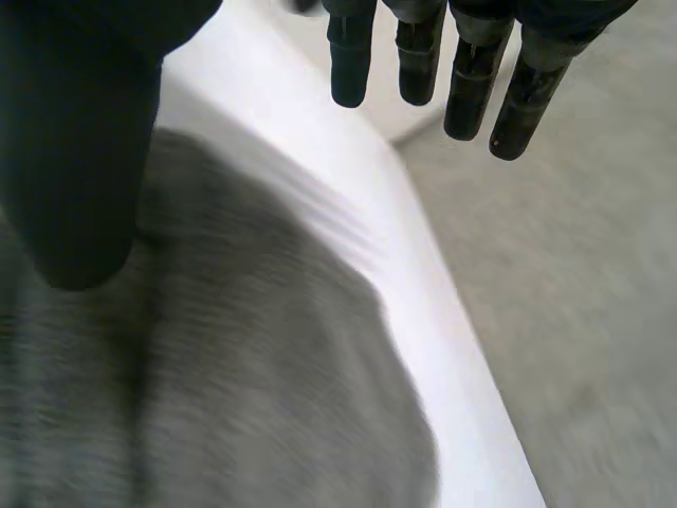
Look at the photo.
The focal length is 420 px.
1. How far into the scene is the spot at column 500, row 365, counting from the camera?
Looks like 64.8 cm.
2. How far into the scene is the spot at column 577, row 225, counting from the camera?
Looks like 64.9 cm.
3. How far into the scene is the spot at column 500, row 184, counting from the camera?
Looks like 74.9 cm.
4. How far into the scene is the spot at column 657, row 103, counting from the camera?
Looks like 63.7 cm.
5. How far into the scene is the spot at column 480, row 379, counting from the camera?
Looks like 59.4 cm.
